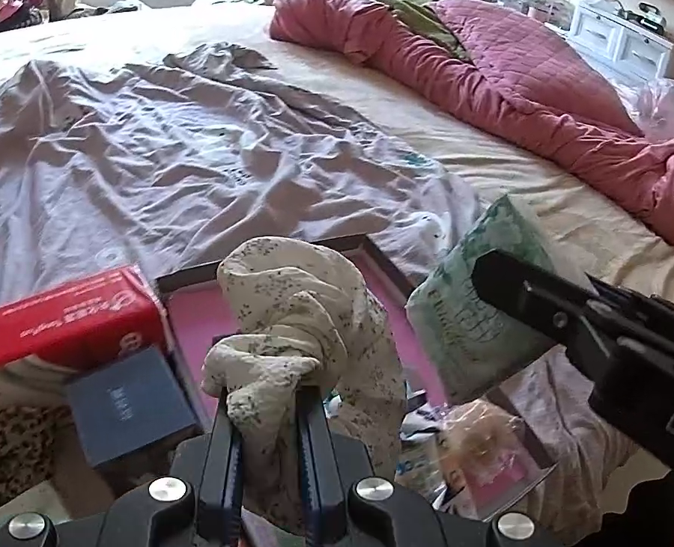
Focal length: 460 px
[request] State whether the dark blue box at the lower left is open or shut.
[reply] shut
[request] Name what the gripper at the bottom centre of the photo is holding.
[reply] a bunched-up patterned cloth
[request] Give me the depth of the pink quilt at (526, 89). Use inches. Tell me briefly.
[reply] About 33.6 inches.
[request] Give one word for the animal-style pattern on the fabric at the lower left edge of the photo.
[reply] leopard
